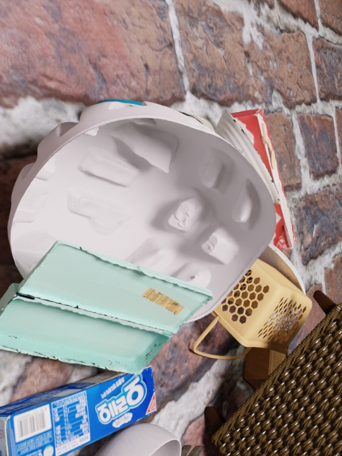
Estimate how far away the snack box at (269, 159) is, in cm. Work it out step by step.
Opposite edges: (246, 109), (292, 246)
Actual size ≈ 26.8 cm
Apparent size = √((292 − 246)² + (246 − 109)²) = 145 px
Focal length ≈ 580 px
Depth = focal length × actual size ÷ apparent size = 580 × 26.8 ÷ 145 = 107.2 cm
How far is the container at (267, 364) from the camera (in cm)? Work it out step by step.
Opposite edges: (286, 345), (249, 385)
Actual size ≈ 9.8 cm
Apparent size = √((286 − 249)² + (385 − 345)²) = 54 px
Depth = focal length × actual size ÷ apparent size = 580 × 9.8 ÷ 54 = 105.3 cm
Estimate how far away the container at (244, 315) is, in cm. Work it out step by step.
Opposite edges: (274, 267), (216, 359)
Actual size ≈ 17.4 cm
Apparent size = √((274 − 216)² + (359 − 267)²) = 109 px
Depth = focal length × actual size ÷ apparent size = 580 × 17.4 ÷ 109 = 92.6 cm
